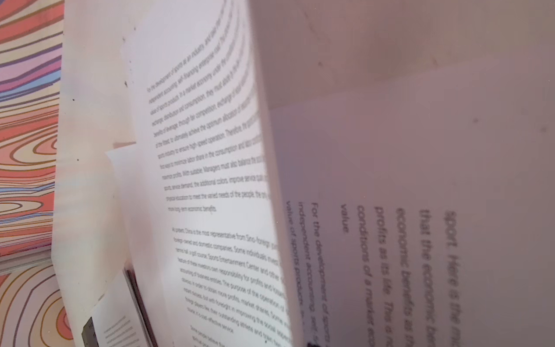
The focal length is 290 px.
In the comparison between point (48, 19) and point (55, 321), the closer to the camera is point (48, 19).
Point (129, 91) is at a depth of 8.6 inches.
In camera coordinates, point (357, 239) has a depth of 3.6 inches.
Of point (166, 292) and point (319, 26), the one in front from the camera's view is point (319, 26).
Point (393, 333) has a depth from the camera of 3.4 inches.
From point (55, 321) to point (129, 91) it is 34.3 inches.
